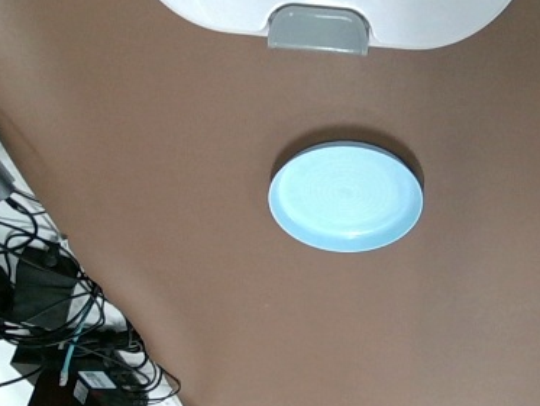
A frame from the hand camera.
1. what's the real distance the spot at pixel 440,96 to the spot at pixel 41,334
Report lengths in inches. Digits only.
31.9
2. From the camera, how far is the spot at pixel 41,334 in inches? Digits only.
40.1
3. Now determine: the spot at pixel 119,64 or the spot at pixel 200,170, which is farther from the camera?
spot at pixel 200,170
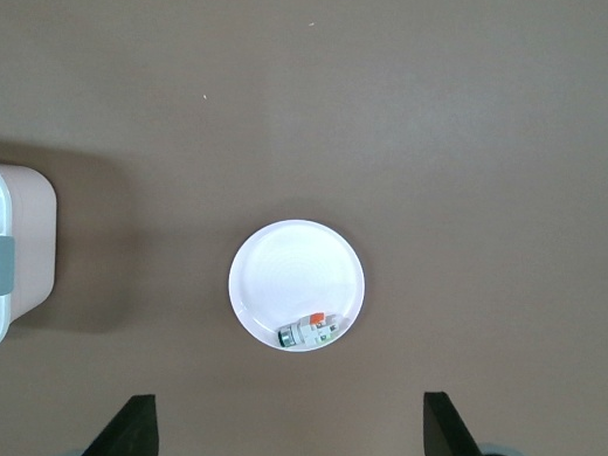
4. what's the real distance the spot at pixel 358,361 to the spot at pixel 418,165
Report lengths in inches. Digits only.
11.4
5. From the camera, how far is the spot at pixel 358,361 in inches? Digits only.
25.3
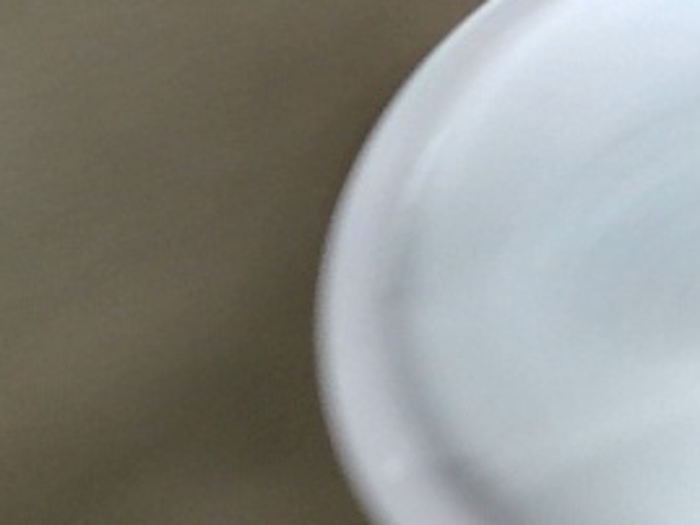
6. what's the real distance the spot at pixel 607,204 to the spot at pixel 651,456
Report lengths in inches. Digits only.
2.5
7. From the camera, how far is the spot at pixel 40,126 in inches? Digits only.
9.2
